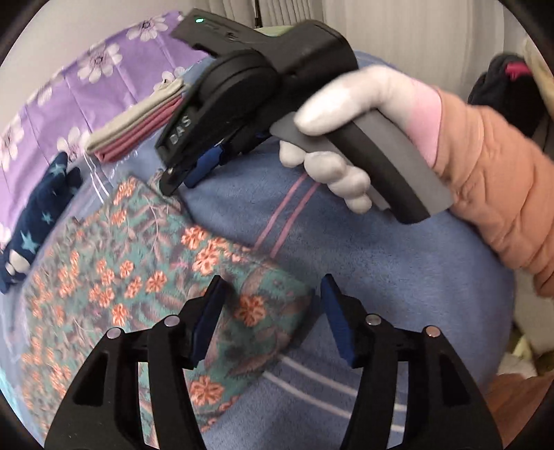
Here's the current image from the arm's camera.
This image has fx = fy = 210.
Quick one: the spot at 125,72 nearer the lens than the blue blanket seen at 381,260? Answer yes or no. no
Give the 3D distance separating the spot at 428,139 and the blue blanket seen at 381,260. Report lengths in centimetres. Best guess: 8.0 centimetres.
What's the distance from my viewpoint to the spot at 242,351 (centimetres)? Close to 10.1 centimetres.
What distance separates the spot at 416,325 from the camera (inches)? Its depth is about 3.8 inches.
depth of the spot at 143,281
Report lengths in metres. Roughly 0.131 metres from the viewpoint.
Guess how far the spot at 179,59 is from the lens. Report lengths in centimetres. Roughly 74.9 centimetres.
